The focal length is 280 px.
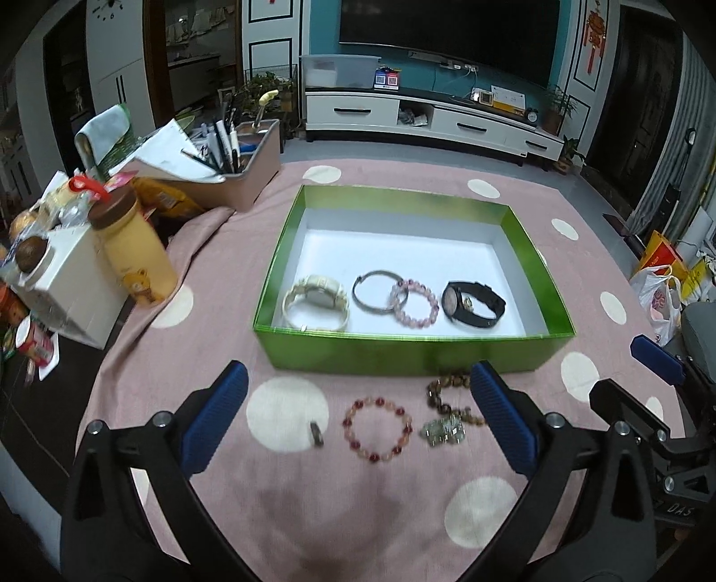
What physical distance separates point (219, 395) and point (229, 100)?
477 mm

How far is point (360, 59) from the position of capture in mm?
1252

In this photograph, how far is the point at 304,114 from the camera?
1530mm

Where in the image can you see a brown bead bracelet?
(452, 395)

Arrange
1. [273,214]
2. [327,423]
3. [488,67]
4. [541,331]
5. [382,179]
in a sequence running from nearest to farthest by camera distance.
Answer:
[327,423]
[541,331]
[273,214]
[382,179]
[488,67]

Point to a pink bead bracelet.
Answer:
(413, 303)

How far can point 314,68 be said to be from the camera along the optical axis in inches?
51.09

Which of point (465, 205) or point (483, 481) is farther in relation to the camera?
point (465, 205)

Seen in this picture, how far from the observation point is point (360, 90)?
1421 mm

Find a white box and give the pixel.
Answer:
(72, 295)

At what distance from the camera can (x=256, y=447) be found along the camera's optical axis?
18.8cm

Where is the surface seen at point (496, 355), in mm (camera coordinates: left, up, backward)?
(-117, -61, -207)

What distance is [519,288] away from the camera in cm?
29.4

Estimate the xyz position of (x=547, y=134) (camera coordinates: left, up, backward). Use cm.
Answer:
(-151.9, 120.2, -158.0)

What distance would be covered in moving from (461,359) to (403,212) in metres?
0.203

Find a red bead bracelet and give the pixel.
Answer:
(377, 428)

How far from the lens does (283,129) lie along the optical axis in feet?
4.860

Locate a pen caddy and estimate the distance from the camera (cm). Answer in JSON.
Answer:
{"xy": [233, 165], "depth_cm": 36.3}

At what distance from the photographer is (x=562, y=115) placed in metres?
1.530

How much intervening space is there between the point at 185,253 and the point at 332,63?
1634mm

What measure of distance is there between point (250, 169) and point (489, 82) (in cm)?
215.8

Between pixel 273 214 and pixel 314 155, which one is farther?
pixel 314 155

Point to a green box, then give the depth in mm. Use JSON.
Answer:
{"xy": [402, 353], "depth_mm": 200}
